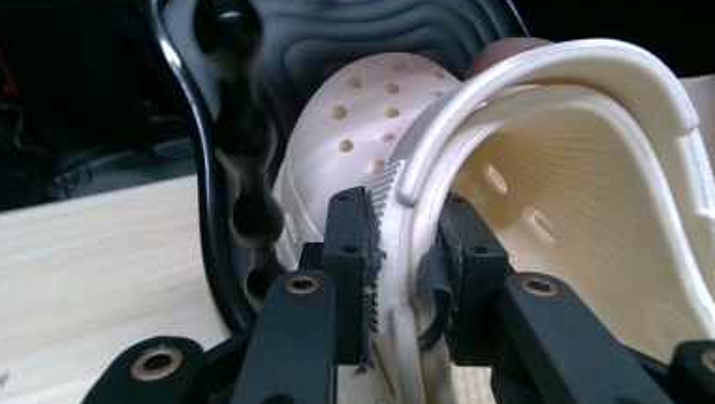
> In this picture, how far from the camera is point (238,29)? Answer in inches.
3.6
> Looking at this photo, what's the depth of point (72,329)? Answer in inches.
11.9
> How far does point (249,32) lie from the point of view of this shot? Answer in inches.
3.7
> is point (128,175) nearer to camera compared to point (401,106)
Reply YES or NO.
NO
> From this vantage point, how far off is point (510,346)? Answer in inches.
2.8
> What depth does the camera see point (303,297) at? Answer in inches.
2.6
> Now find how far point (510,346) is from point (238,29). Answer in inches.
3.4
